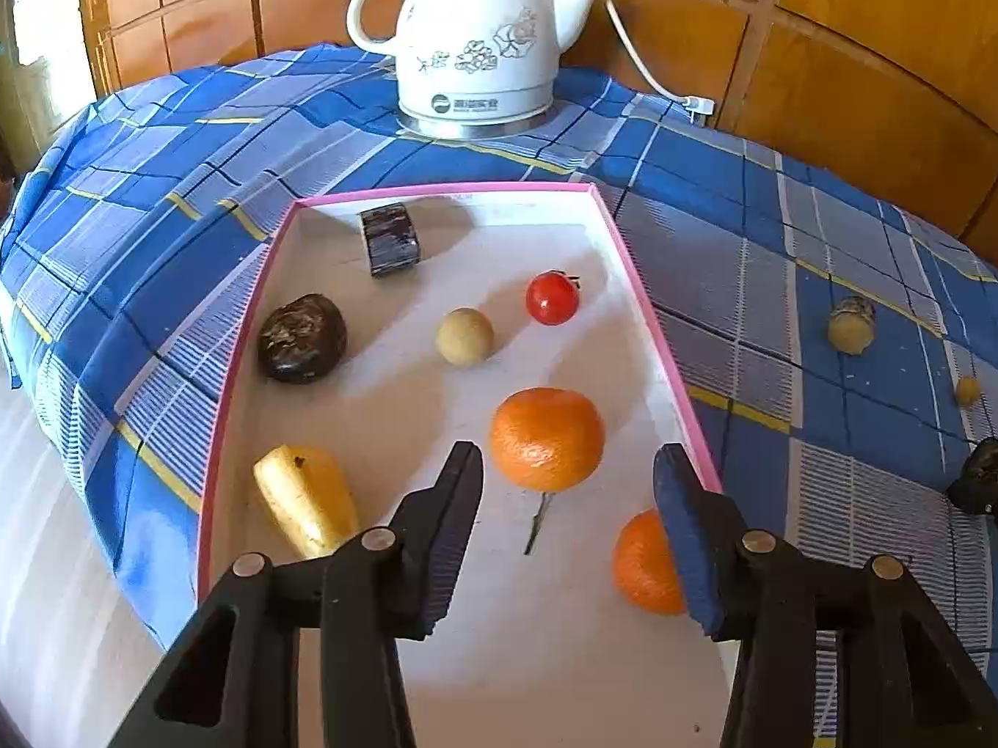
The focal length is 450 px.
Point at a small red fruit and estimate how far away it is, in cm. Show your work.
Pixel: (551, 298)
Edge pixels: (552, 270), (552, 325)
Size in the image = 325 - 270 = 55 px
Actual size ≈ 2.6 cm
Depth = focal length * actual size / size in the image = 450 * 2.6 / 55 = 21.3 cm
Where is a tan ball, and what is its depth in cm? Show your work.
Pixel: (465, 341)
Edge pixels: (436, 337), (494, 337)
Size in the image = 494 - 436 = 58 px
Actual size ≈ 2.5 cm
Depth = focal length * actual size / size in the image = 450 * 2.5 / 58 = 19.4 cm
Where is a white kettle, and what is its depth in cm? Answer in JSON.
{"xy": [481, 33], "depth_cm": 28.5}
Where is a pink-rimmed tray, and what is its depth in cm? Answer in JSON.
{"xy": [542, 675], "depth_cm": 12.3}
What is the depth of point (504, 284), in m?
0.239
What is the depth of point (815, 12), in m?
0.332
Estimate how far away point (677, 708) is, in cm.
11.7
